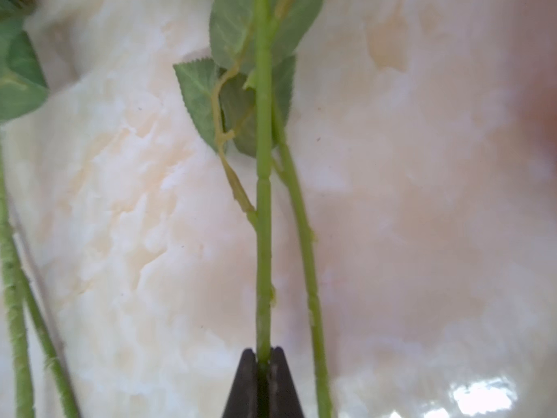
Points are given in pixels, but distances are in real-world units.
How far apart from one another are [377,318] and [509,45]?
0.336 ft

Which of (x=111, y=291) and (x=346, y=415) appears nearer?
(x=346, y=415)

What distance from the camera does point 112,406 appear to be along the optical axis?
0.134 metres

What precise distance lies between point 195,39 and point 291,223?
92 millimetres

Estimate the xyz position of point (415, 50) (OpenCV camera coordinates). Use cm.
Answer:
(5.1, -5.6, 10.7)

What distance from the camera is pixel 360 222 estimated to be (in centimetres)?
11.0

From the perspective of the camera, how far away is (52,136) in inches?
5.64

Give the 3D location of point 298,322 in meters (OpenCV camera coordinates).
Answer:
(0.008, 0.044, 0.115)

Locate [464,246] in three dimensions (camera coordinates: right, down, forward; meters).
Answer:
(0.067, 0.013, 0.103)

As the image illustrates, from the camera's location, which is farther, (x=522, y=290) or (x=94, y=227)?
(x=94, y=227)

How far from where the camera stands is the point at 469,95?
0.338ft

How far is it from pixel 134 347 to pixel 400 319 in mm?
123

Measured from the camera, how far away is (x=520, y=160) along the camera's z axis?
10.0cm

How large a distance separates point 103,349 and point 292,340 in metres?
0.100

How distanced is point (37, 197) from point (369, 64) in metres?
0.182

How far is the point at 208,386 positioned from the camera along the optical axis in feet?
0.403

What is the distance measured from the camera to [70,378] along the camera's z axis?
0.139 meters

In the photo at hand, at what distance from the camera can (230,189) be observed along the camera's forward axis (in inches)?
4.77

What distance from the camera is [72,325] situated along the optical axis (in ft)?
0.457

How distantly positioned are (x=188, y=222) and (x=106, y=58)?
0.093 meters

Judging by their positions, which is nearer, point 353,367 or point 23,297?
point 353,367
